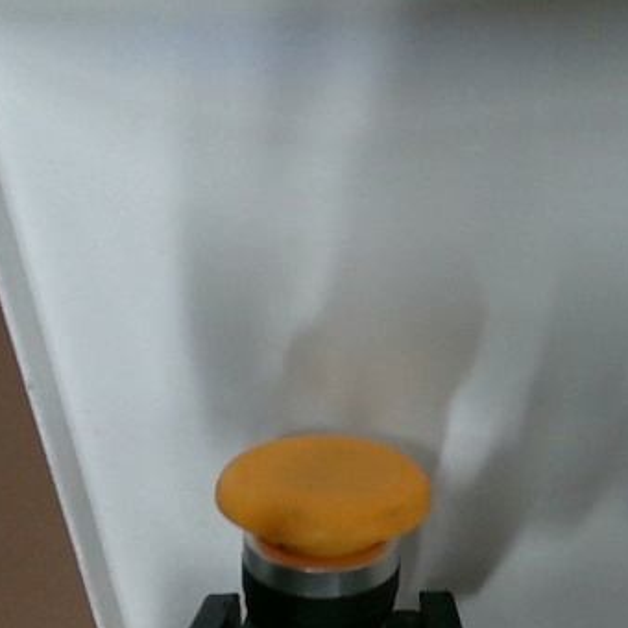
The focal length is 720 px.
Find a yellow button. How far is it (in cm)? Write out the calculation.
Position in the image: (324, 495)
Edges: (217, 495), (429, 495)
Size in pixels = 429 - 217 = 212 px
Real size ~ 3.9 cm
Depth = focal length * real size / size in pixels = 720 * 3.9 / 212 = 13.2 cm
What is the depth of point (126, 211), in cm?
15.9
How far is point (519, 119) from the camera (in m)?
0.13
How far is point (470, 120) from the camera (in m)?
0.13
